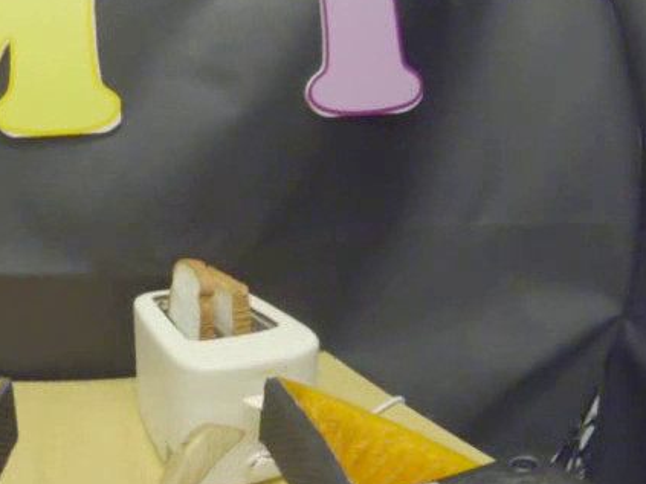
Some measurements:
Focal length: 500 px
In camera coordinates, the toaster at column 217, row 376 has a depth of 32.4 cm.
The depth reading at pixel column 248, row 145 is 54.4 cm.
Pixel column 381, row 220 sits 62.3 cm from the camera.
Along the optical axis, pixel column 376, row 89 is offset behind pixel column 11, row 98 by 12.0 cm.
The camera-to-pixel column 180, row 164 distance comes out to 52.2 cm.
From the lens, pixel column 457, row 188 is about 64.0 cm away.
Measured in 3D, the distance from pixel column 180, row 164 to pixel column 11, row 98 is 21.3 cm.
